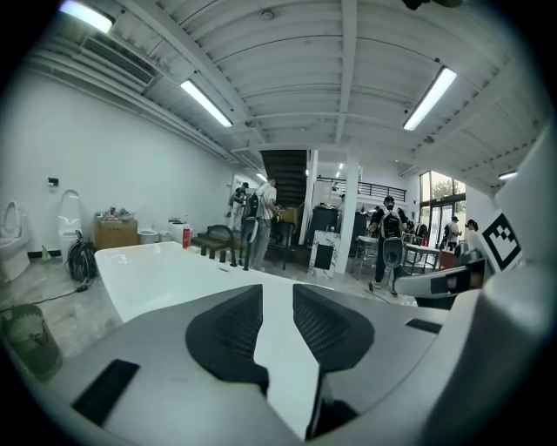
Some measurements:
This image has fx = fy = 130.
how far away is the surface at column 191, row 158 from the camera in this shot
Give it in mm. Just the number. 3385
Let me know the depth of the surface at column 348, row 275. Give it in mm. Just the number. 3001
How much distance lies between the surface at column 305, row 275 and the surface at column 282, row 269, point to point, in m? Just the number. 0.533
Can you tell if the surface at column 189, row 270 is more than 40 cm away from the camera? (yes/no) yes
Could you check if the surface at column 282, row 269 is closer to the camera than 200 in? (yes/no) yes
